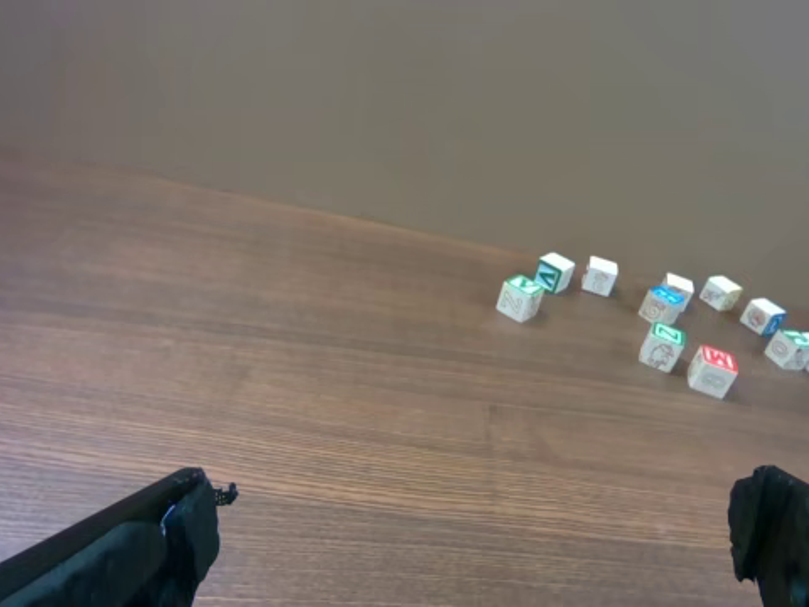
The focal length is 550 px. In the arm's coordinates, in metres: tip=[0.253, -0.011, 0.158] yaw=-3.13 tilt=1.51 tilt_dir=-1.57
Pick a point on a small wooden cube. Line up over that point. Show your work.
Small wooden cube: at (521, 292)
Spot straight below the gripper: below the image
Offset right in the image ≈ 0.071 m
Offset up in the image ≈ 0.371 m
Image right, in the arm's axes = (cos(yaw), sin(yaw)) = (cos(-3.13), sin(-3.13)) = (-1.000, -0.012)
Image up, in the arm's axes = (-sin(yaw), cos(yaw)) = (0.012, -1.000)
Move = offset right × image right + offset up × image up = 0.071 × (-1.000, -0.012) + 0.371 × (0.012, -1.000) = (-0.067, -0.372) m
Goal = tip + move = (0.253, -0.011) + (-0.067, -0.372) = (0.186, -0.383) m
Distance to move = √((-0.067)² + (-0.372)²) = 0.378 m
Lined up to begin with (within 0.02 m)? 0.378 ≥ 0.02, so no
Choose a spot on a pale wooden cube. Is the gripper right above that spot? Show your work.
Pale wooden cube: at (663, 344)
Spot straight below the gripper: below the image
Offset right in the image ≈ 0.201 m
Offset up in the image ≈ 0.339 m
Image right, in the arm's axes = (cos(yaw), sin(yaw)) = (cos(-3.13), sin(-3.13)) = (-1.000, -0.012)
Image up, in the arm's axes = (-sin(yaw), cos(yaw)) = (0.012, -1.000)
Move = offset right × image right + offset up × image up = 0.201 × (-1.000, -0.012) + 0.339 × (0.012, -1.000) = (-0.197, -0.341) m
Goal = tip + move = (0.253, -0.011) + (-0.197, -0.341) = (0.056, -0.352) m
Distance to move = √((-0.197)² + (-0.341)²) = 0.394 m
Lined up (within 0.02 m)? 0.394 ≥ 0.02, so no
